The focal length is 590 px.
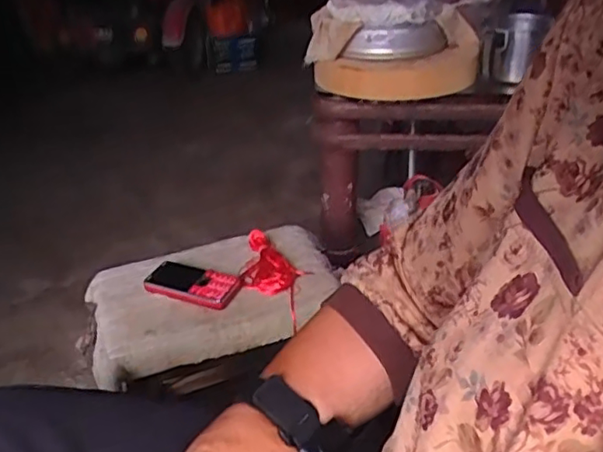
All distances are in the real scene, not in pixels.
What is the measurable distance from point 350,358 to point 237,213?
3.945ft

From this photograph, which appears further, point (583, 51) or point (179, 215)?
point (179, 215)

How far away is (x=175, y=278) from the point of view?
775 millimetres

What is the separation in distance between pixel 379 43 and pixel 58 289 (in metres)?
0.85

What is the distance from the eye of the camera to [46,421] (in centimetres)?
43.6

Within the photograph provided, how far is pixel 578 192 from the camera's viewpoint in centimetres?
22.6

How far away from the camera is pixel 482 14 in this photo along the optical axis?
1547mm

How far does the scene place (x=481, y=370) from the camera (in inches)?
8.84

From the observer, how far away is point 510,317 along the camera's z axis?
0.741 feet

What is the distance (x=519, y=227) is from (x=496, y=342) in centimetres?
4.7

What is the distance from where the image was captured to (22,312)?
122.9cm

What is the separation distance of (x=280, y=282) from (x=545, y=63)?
0.53 metres

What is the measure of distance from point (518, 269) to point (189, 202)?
4.602 feet

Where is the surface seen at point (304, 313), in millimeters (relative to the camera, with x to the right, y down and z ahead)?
(3, 110, 746)

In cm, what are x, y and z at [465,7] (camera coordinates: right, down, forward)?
(42.4, -56.4, 152.8)

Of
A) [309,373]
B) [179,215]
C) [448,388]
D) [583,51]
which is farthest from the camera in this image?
[179,215]

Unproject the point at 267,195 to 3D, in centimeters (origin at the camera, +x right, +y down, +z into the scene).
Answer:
(-9.2, -8.4, 161.2)

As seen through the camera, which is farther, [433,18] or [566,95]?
[433,18]

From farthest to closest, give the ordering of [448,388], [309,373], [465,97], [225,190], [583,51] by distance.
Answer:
[225,190]
[465,97]
[309,373]
[583,51]
[448,388]

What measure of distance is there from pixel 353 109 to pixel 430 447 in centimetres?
80.1

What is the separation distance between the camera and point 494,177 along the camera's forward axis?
0.29 metres

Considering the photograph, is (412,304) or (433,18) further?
(433,18)

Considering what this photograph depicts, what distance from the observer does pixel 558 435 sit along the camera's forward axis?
0.19 meters
